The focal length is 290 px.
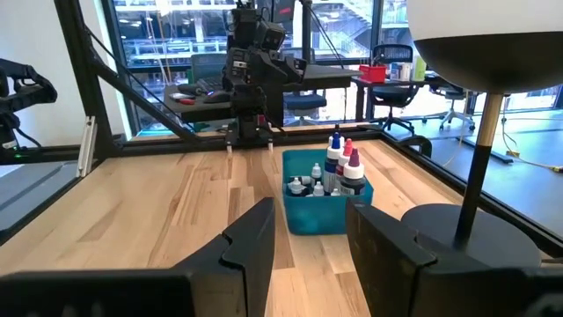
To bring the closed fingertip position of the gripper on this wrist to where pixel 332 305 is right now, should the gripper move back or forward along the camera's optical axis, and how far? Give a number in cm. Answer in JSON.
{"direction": "forward", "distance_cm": 19.0}

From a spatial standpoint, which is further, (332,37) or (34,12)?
(332,37)

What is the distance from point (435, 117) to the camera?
146.38 inches

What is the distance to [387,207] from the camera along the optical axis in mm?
472

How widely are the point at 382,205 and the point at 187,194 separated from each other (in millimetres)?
347

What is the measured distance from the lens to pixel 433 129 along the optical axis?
3620 millimetres

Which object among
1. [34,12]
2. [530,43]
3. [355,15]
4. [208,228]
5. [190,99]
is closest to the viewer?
[530,43]

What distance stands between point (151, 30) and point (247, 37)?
308.4cm

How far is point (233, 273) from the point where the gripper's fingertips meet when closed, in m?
0.06

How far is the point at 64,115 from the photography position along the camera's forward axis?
276.6 centimetres

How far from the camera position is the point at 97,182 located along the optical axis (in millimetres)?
579

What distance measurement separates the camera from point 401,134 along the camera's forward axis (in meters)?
3.42

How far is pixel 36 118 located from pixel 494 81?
3.61 meters

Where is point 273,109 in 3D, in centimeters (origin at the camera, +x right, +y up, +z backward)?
(-4.9, 17.4, -100.8)

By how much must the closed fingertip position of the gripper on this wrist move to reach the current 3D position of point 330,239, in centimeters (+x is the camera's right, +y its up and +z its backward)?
(5.0, -9.3, -28.9)

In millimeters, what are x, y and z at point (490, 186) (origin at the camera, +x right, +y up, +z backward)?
(1617, -215, -2254)

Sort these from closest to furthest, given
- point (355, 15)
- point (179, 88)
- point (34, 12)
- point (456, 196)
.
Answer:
point (456, 196)
point (179, 88)
point (34, 12)
point (355, 15)

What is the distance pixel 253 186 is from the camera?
1.814ft

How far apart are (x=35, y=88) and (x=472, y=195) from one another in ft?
3.46

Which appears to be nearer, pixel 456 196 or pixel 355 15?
pixel 456 196

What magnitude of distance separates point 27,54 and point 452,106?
4573 mm

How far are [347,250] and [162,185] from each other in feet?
1.26

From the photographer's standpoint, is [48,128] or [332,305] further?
[48,128]

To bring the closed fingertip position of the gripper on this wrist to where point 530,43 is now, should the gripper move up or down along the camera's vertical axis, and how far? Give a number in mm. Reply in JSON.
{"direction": "up", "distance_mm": 108}

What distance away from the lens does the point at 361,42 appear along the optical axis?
134.07 inches

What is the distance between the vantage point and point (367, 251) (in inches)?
3.28

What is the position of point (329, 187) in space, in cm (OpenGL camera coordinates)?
(6.9, -4.6, -46.9)
